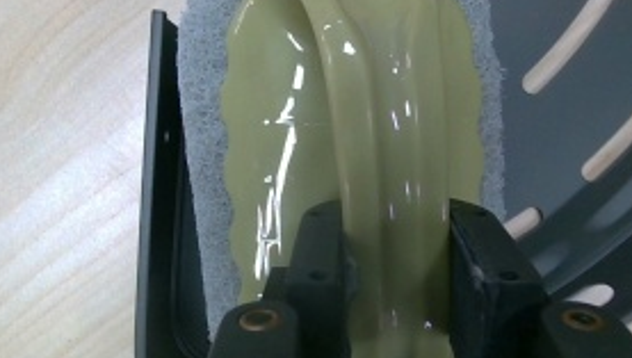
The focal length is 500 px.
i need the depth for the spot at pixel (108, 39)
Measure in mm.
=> About 170 mm.
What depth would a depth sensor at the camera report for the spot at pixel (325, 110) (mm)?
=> About 104 mm.
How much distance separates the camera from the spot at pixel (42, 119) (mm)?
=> About 173 mm.
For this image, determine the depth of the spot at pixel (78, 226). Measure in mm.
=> About 177 mm.
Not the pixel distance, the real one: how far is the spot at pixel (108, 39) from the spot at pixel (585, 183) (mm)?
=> About 176 mm.
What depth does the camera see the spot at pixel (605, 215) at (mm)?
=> About 181 mm.
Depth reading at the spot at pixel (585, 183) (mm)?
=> About 180 mm.
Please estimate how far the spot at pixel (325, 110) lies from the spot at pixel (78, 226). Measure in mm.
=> About 116 mm.
